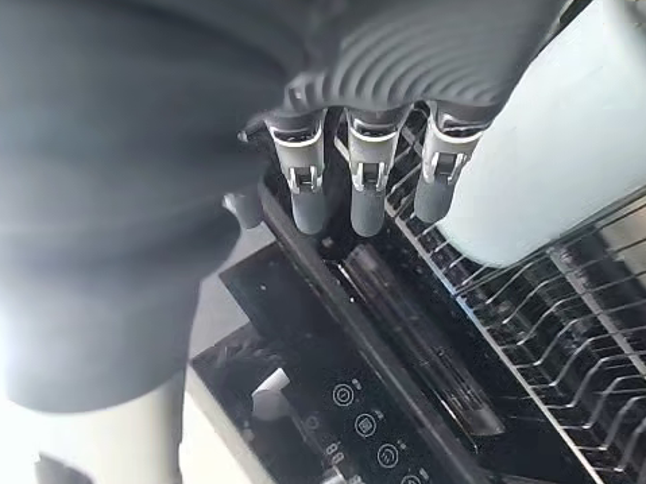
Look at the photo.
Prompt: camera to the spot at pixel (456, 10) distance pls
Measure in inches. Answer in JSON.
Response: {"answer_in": 2.7}

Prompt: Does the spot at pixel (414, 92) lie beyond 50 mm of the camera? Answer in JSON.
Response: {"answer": true}

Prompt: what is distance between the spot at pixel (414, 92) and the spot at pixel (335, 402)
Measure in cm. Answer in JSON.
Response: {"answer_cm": 23.8}

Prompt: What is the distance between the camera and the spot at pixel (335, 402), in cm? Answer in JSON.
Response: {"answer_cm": 28.1}

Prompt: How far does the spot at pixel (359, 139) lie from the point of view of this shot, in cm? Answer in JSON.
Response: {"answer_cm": 14.8}

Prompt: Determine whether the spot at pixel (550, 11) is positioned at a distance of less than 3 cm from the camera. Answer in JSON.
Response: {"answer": false}

